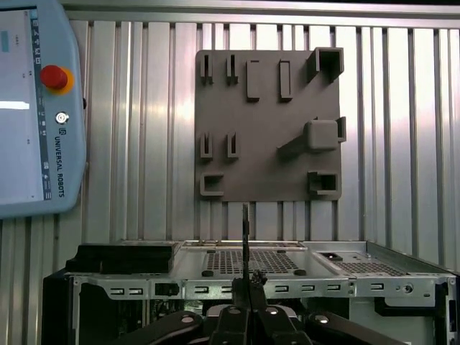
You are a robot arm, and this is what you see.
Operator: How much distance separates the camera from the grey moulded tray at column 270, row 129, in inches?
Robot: The camera is 16.0 in from the grey moulded tray at column 270, row 129.
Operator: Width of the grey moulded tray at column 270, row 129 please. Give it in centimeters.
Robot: 20.4 cm
